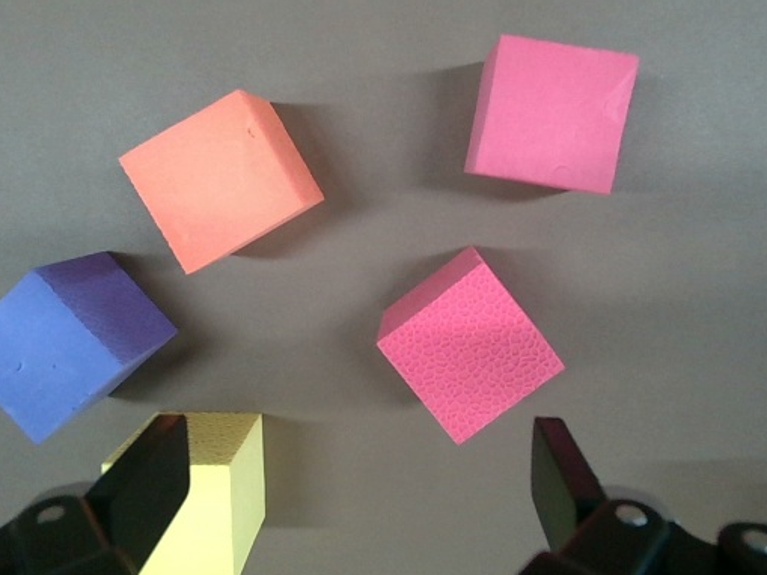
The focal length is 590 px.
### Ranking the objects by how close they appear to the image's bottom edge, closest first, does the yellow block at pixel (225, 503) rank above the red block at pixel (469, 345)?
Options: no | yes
yes

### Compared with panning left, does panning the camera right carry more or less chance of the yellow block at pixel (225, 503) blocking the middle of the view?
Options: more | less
less

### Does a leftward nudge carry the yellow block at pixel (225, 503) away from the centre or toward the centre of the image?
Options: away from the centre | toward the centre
away from the centre

